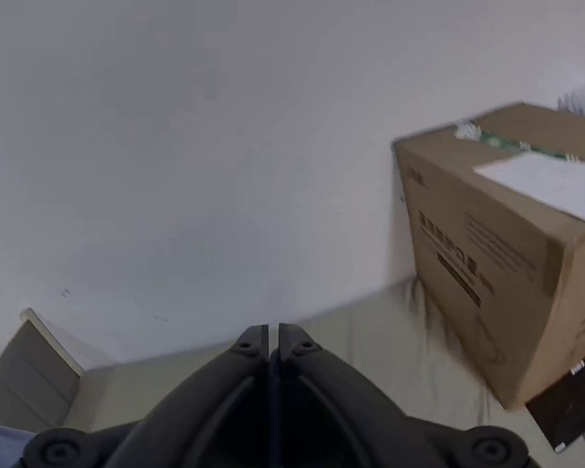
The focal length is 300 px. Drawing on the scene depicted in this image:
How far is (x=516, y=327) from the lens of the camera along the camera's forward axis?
1.537ft

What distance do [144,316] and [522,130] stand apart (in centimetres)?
136.1

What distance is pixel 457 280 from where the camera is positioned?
2.289 feet

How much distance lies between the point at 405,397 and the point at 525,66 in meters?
1.120

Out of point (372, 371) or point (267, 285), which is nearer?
point (372, 371)

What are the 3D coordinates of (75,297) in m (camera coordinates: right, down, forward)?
(-0.826, 0.266, 0.966)

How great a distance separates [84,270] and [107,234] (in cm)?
20.1

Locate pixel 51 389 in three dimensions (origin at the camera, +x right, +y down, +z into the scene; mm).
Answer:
(-971, 681, 895)

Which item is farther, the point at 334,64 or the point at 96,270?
the point at 96,270

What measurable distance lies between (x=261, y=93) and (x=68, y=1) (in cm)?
64.6

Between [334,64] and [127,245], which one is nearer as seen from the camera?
[334,64]

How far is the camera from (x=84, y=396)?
0.976 m

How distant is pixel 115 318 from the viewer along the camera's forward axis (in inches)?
40.34

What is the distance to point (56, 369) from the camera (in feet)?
3.183

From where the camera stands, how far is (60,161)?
2.416ft

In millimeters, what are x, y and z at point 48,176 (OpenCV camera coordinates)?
(-776, -166, 751)

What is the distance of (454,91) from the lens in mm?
784

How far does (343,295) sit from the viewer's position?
1078 millimetres

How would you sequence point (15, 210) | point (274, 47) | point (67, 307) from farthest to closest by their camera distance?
1. point (67, 307)
2. point (15, 210)
3. point (274, 47)

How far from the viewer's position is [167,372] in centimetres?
102.4

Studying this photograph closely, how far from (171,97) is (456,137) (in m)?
0.784

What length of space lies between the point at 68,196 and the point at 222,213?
1.689 ft

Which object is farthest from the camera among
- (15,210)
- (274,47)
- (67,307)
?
(67,307)
